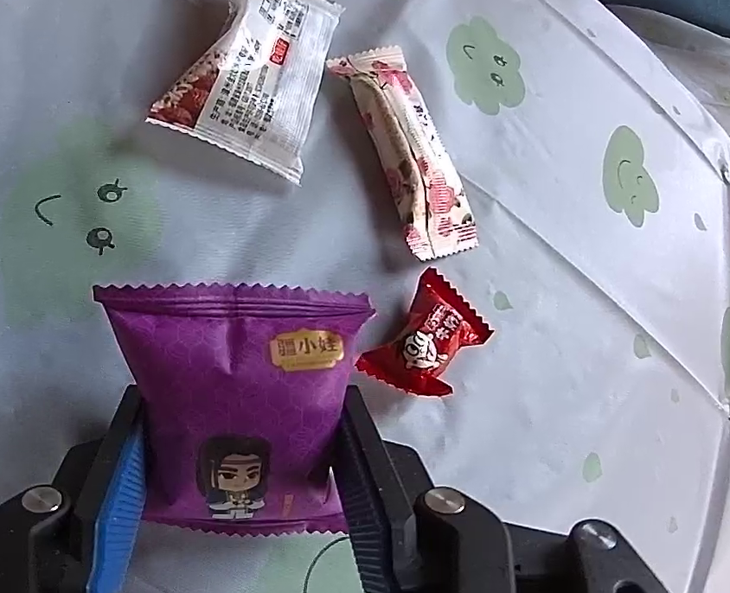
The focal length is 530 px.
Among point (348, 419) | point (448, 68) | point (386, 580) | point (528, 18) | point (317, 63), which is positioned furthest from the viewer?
point (528, 18)

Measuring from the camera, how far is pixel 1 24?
0.132 meters

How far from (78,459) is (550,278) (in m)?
0.173

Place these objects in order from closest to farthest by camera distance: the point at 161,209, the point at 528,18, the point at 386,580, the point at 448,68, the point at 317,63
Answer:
1. the point at 386,580
2. the point at 161,209
3. the point at 317,63
4. the point at 448,68
5. the point at 528,18

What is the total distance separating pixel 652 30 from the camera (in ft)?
2.132

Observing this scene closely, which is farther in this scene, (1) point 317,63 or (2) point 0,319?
(1) point 317,63

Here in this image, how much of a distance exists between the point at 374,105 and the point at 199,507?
13.8 centimetres

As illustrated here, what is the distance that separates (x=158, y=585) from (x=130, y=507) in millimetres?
40

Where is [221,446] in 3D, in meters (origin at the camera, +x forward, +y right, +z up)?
(0.096, -0.026, -0.029)

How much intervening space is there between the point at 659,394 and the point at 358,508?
7.06 inches

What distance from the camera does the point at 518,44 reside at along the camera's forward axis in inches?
9.69

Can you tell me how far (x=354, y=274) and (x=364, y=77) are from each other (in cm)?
7.2

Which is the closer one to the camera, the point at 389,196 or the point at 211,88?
the point at 211,88

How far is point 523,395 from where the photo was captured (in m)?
0.177

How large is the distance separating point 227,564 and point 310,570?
0.073 ft

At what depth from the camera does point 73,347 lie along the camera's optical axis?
0.389 feet

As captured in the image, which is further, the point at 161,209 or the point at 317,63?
the point at 317,63

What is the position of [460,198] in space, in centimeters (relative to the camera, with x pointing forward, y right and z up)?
(18.1, 3.4, 3.3)

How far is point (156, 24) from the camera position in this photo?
0.522ft

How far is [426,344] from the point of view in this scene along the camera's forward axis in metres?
0.148

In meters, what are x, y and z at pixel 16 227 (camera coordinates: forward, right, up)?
(0.119, -0.093, 0.018)

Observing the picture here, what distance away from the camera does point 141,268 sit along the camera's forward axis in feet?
0.437

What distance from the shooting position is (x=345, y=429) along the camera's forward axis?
105mm
